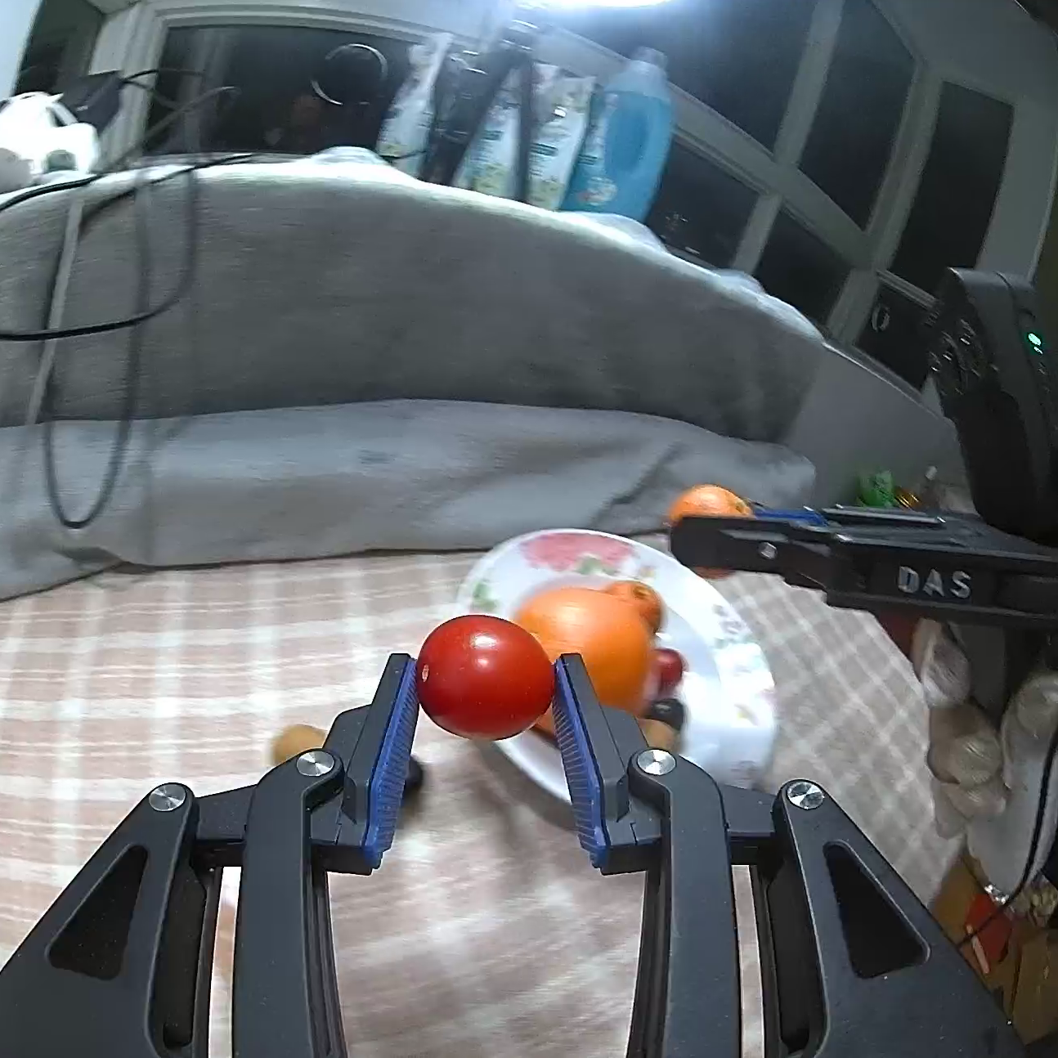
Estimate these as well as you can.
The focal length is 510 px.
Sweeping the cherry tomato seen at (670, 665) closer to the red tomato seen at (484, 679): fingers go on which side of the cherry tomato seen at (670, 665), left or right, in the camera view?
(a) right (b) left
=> a
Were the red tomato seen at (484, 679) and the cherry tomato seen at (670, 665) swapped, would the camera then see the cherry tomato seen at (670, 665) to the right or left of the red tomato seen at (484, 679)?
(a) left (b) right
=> a
